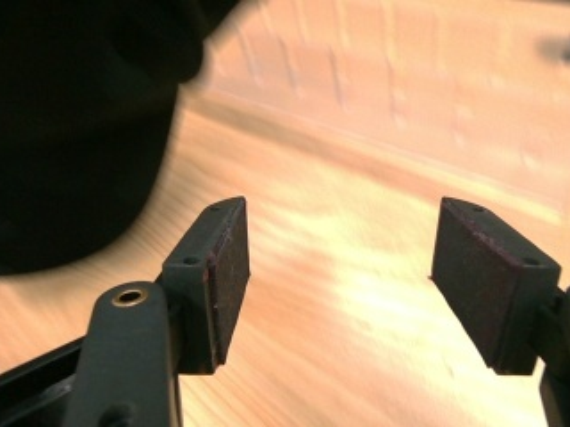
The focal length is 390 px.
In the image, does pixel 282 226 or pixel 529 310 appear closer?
pixel 529 310

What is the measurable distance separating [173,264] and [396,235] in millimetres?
170

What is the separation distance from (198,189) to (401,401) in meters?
0.182

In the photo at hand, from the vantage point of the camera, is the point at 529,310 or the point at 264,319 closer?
the point at 529,310

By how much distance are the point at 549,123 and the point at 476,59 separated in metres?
0.086

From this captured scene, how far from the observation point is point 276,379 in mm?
181

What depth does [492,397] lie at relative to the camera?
0.159 meters

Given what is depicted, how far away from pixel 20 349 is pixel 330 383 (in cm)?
16.7

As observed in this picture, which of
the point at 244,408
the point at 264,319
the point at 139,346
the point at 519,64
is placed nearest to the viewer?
the point at 139,346

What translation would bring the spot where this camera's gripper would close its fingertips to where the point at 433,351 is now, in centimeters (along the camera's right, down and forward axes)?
(5.3, 5.8, 6.4)

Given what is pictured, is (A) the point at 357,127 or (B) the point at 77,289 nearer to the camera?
(B) the point at 77,289

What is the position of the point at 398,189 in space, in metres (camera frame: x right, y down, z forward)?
(0.072, -0.015, 0.242)

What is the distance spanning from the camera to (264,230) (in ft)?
0.783

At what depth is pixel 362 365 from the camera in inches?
7.00

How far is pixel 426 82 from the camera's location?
0.207 metres

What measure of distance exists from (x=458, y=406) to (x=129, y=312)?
0.501 feet

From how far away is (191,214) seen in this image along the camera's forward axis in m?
0.257

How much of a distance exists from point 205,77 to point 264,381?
0.843 feet

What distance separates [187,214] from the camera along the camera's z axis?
0.258 m

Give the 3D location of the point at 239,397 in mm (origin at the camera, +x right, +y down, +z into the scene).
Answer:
(-21, 85, 179)

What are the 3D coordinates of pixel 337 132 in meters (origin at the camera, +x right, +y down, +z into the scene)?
(0.038, -0.059, 0.280)

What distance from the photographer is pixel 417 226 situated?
22.1 centimetres

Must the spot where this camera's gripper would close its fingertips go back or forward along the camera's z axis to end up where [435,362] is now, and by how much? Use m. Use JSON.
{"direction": "forward", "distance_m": 0.061}

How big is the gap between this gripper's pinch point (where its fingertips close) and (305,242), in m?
0.117

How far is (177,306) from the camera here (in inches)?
2.83

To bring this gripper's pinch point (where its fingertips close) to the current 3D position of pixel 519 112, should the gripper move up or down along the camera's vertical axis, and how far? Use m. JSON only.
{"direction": "up", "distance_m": 0.057}

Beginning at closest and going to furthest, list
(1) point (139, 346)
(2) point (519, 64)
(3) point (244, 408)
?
(1) point (139, 346), (3) point (244, 408), (2) point (519, 64)
